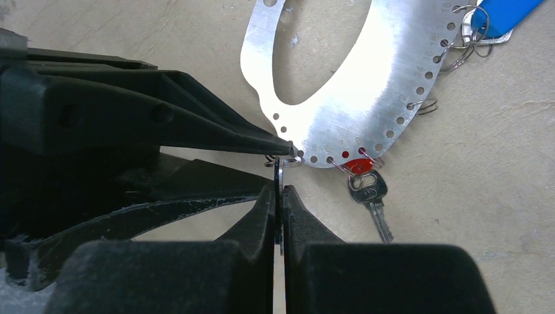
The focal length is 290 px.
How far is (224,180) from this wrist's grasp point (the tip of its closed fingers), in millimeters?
33

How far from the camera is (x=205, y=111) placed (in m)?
0.143

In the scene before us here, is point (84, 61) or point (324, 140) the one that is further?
point (324, 140)

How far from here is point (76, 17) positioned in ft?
0.818

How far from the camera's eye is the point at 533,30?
153 mm

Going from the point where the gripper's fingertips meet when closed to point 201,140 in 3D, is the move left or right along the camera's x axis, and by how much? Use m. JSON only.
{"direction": "left", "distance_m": 0.034}

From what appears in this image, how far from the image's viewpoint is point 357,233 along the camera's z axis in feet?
0.652

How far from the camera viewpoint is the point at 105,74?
0.103 meters

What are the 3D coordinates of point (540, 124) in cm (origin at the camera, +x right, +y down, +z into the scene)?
(14.5, -2.1, 15.8)

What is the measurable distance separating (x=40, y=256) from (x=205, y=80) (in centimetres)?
16.0

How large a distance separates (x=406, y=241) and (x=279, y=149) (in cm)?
10.9

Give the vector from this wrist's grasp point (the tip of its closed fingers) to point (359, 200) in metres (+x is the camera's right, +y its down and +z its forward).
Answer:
(0.053, 0.011, 0.039)

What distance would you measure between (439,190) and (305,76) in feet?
0.376

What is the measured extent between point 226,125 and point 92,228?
0.237 ft

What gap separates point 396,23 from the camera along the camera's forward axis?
167 mm

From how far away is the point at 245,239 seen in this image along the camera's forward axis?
0.258 ft

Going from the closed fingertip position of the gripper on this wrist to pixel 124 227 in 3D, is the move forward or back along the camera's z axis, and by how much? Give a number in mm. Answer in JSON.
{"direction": "back", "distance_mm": 30}

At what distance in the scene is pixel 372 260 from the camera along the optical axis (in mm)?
33

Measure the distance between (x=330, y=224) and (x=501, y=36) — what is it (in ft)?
0.499

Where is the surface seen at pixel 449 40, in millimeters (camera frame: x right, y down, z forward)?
(94, -69, 159)

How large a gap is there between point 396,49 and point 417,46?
0.036 feet

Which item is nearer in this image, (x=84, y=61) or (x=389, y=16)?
(x=84, y=61)

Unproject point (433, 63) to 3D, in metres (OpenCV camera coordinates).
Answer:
(0.086, -0.057, 0.162)

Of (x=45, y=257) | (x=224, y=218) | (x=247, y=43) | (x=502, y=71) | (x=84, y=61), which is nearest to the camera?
(x=45, y=257)

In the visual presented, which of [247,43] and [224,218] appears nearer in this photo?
[247,43]

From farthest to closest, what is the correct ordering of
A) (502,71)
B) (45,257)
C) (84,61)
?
1. (502,71)
2. (84,61)
3. (45,257)

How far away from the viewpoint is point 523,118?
0.160 meters
